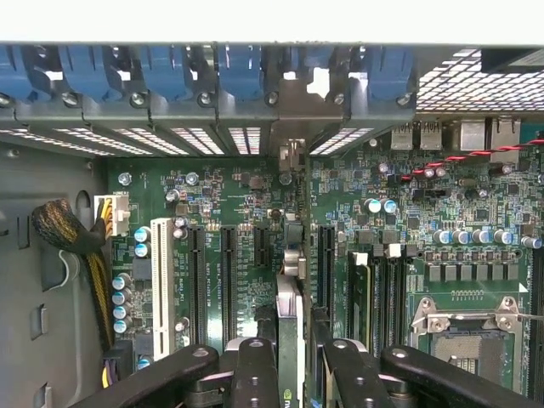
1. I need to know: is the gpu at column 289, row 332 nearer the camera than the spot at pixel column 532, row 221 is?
yes
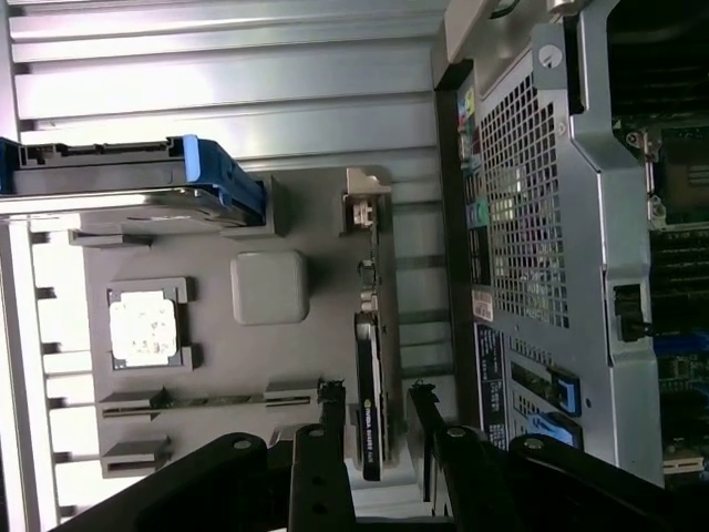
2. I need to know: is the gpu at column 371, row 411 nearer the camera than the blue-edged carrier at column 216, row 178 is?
no
